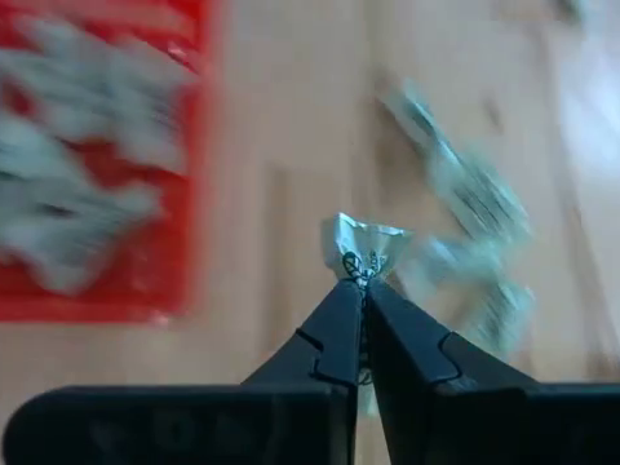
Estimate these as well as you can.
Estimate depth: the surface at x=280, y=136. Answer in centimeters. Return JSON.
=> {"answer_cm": 21.0}
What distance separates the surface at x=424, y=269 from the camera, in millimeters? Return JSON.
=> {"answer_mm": 192}
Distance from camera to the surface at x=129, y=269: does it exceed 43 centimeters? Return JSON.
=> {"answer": false}
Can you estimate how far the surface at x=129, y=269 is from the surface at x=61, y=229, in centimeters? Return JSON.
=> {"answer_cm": 2.9}
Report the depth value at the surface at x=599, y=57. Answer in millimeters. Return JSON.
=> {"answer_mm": 267}
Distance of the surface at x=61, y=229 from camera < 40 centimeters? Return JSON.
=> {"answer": true}
